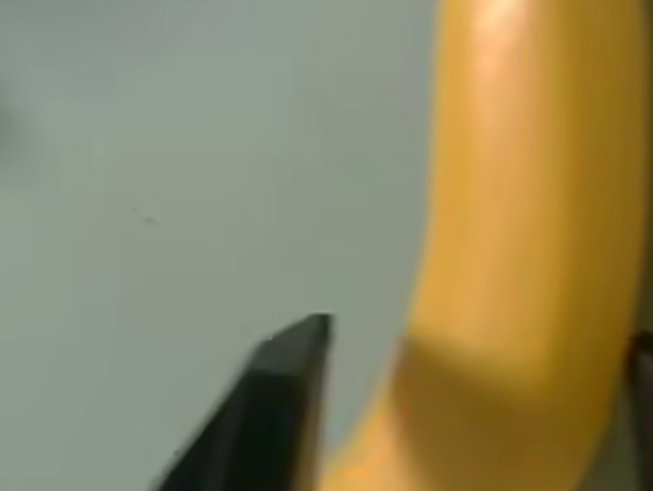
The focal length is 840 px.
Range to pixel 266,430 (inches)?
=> 3.6 in
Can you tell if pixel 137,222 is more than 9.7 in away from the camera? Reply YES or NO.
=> NO
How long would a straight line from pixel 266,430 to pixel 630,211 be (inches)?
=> 2.1 in
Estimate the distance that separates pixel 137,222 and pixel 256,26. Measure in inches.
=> 2.1 in
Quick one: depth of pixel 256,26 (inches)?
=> 6.4 in
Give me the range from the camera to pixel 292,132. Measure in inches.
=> 6.4 in
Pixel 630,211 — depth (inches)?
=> 4.1 in
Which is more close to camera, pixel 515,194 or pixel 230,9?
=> pixel 515,194
